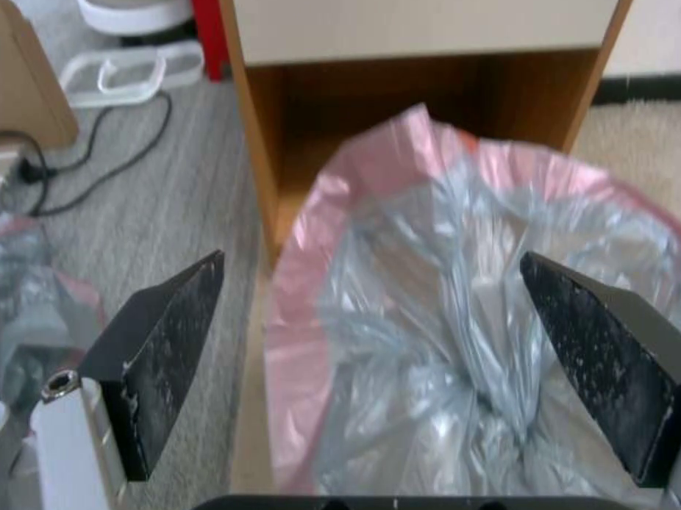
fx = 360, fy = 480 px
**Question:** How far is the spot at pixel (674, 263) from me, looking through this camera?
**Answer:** About 20.2 cm

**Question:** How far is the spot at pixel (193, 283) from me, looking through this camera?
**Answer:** About 10.5 cm

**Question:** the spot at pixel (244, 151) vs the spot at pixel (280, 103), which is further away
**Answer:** The spot at pixel (244, 151)

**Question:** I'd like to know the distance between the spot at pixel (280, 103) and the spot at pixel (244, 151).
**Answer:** About 17.4 cm

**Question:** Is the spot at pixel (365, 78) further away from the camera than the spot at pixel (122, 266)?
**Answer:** Yep

